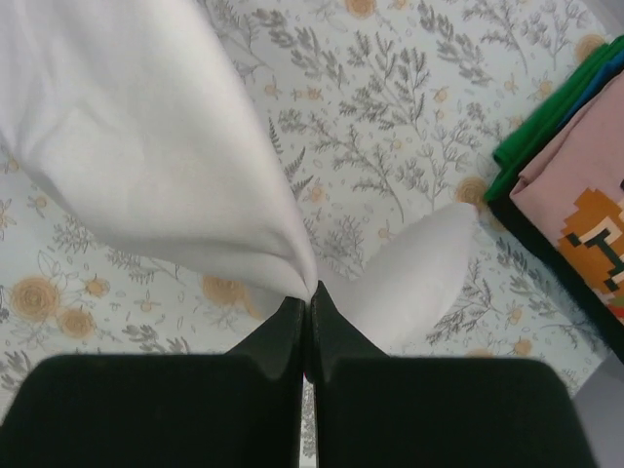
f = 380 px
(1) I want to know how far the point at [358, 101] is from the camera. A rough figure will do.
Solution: 37 cm
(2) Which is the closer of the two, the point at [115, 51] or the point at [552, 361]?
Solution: The point at [115, 51]
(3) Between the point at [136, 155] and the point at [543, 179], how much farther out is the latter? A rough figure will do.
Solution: 12 cm
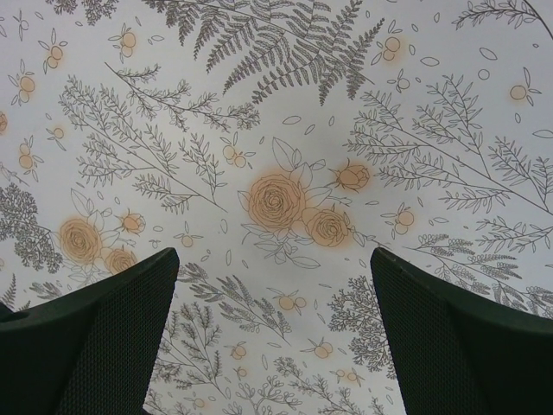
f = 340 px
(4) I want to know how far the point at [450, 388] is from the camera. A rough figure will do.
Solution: 8 cm
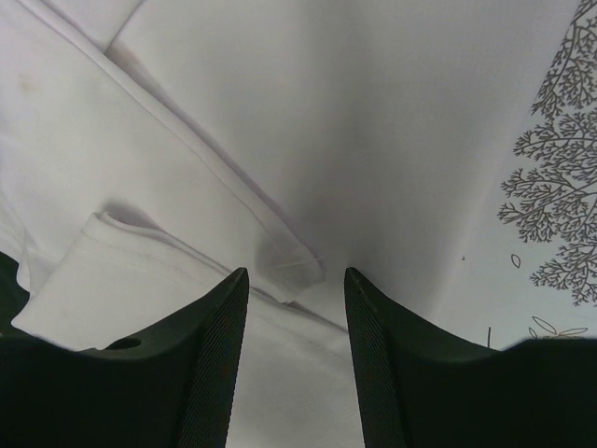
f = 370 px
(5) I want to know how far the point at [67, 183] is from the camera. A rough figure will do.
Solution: 19 cm
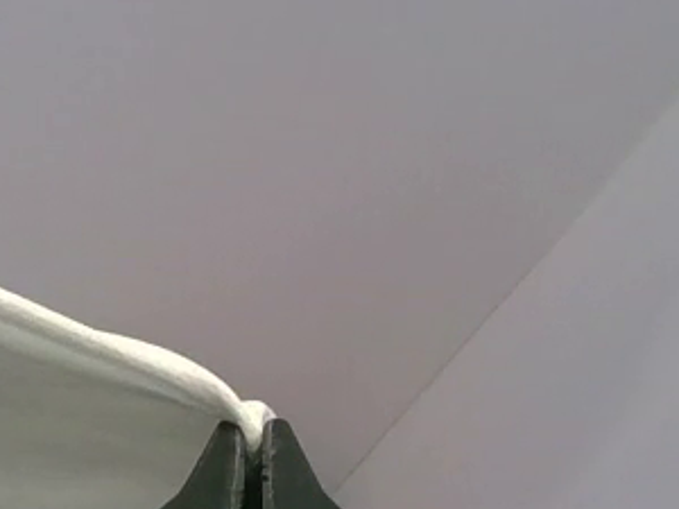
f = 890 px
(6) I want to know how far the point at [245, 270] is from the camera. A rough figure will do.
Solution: 78 cm
